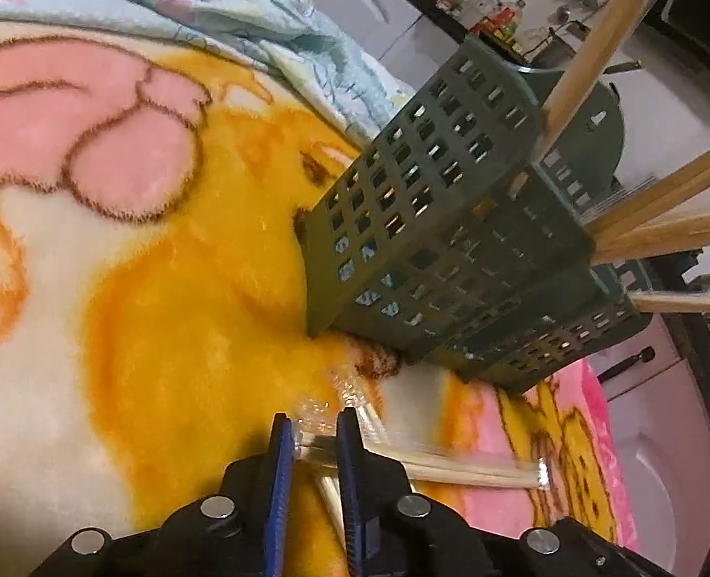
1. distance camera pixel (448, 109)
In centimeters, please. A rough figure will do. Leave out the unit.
14
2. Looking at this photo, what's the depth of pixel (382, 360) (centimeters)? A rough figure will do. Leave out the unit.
19
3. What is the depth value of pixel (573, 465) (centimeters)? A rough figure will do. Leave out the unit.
29
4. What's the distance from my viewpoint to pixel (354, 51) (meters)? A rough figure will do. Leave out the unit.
0.37
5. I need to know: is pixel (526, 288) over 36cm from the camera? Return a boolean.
False
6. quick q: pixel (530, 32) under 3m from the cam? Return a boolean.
True
